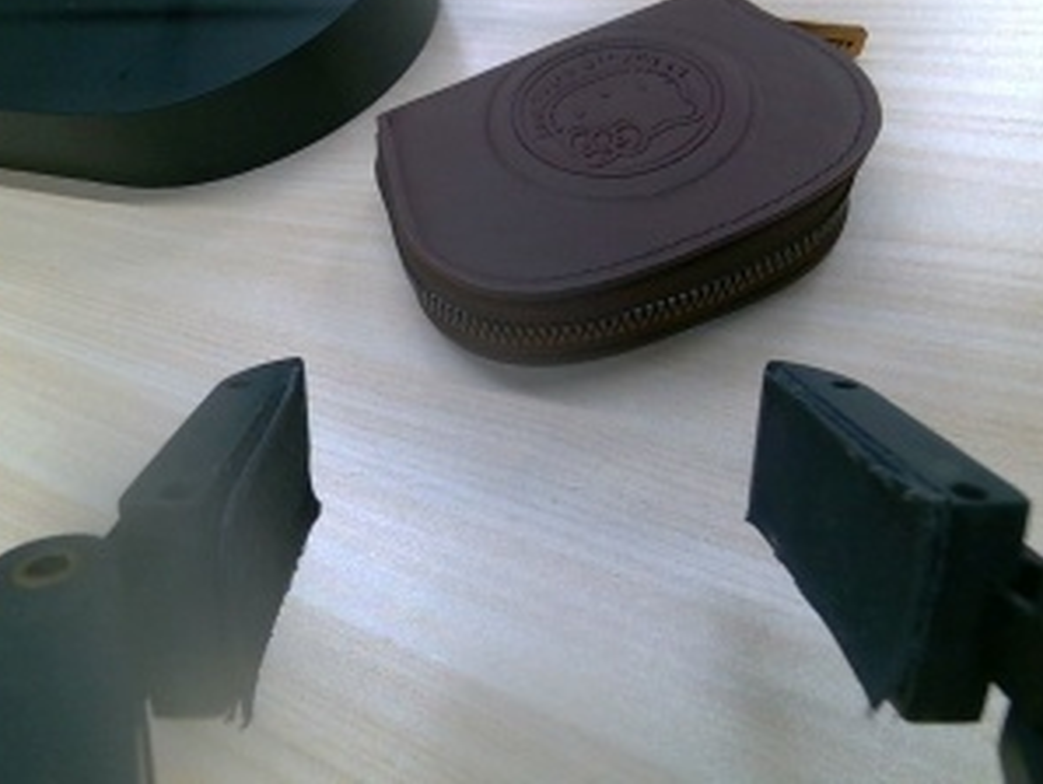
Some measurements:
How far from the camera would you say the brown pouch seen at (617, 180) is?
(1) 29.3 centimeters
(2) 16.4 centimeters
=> 2
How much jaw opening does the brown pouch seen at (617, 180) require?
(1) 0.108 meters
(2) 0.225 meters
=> 1
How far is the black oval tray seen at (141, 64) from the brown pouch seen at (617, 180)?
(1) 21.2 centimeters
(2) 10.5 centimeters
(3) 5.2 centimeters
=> 1
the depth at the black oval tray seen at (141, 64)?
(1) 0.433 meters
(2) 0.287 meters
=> 2
